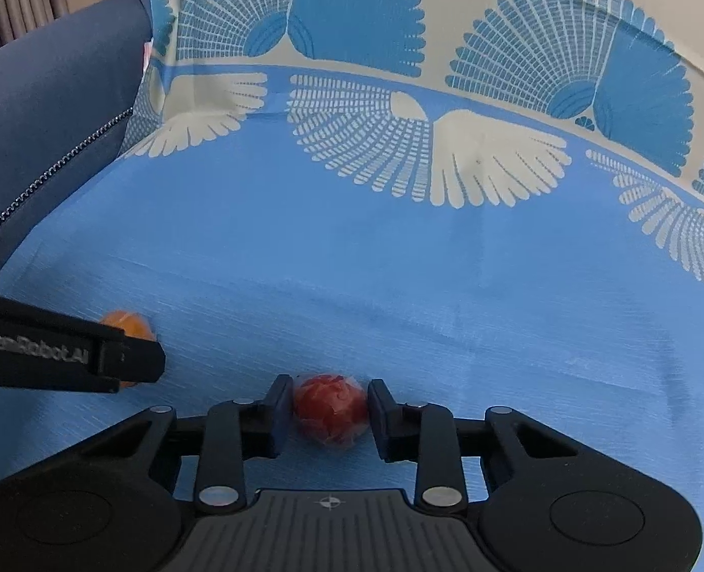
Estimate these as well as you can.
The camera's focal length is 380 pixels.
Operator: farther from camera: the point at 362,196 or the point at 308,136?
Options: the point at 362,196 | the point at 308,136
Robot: the point at 308,136
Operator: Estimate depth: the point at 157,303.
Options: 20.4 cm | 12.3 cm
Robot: 20.4 cm
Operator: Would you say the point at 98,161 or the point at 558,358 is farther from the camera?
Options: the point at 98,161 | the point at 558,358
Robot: the point at 98,161
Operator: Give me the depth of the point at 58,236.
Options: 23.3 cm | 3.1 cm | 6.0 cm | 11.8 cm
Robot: 23.3 cm
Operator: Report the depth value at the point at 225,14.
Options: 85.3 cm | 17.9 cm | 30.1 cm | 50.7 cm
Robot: 30.1 cm
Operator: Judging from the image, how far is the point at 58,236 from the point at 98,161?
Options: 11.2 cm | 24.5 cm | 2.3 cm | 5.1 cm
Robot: 11.2 cm
